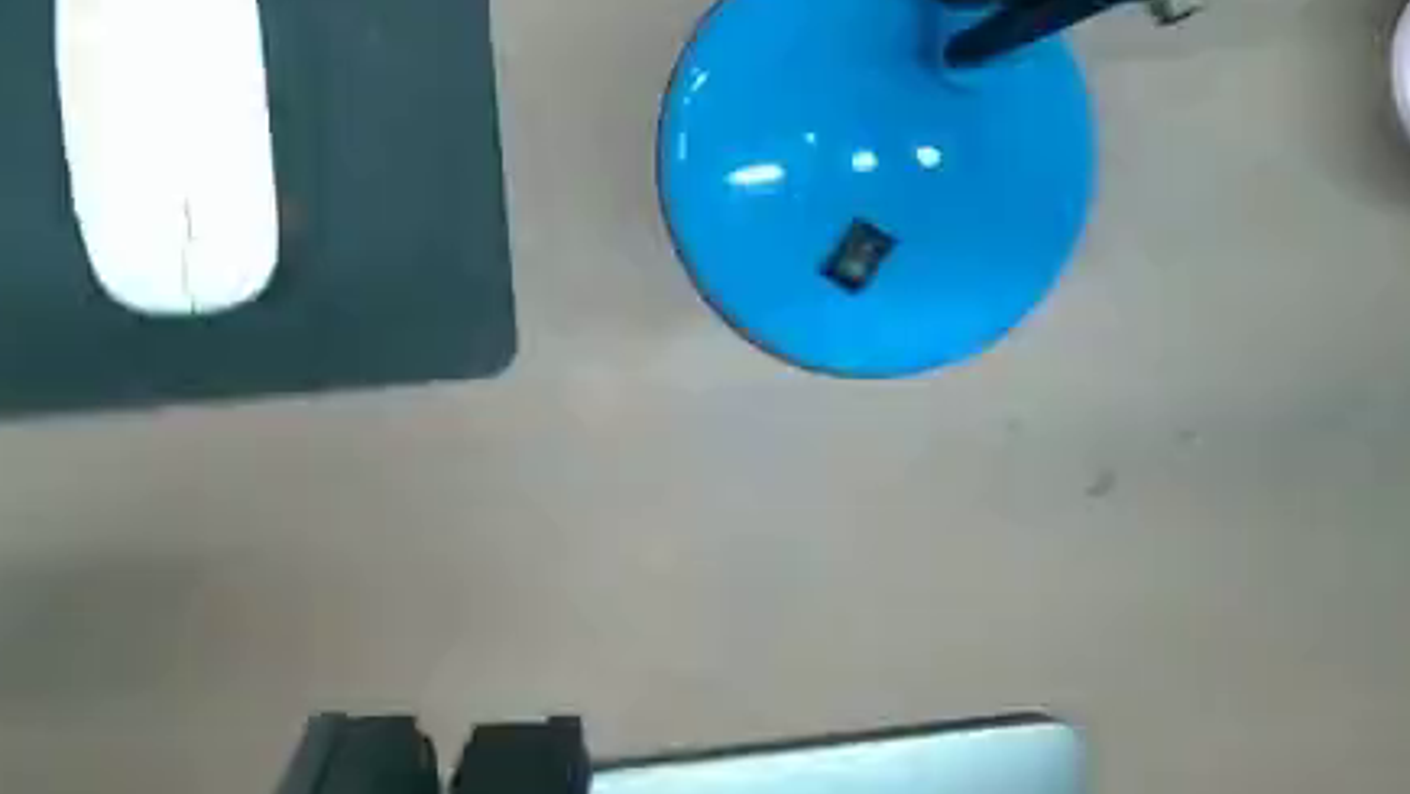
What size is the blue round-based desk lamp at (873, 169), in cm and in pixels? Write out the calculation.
Real span ≈ 13.7 cm
Opposite edges: (686, 53), (1052, 281)
Span in pixels = sqrt((1052 - 686)^2 + (281 - 53)^2) = 431 px
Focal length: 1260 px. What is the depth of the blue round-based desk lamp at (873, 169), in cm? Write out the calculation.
Depth = focal length * real span / span in pixels = 1260 * 13.7 / 431 = 40.1 cm
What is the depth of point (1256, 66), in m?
0.408
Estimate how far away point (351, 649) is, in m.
0.395
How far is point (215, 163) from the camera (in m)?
0.360
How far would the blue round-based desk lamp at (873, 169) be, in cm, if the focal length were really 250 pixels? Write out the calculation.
Depth = focal length * real span / span in pixels = 250 * 13.7 / 431 = 7.9 cm
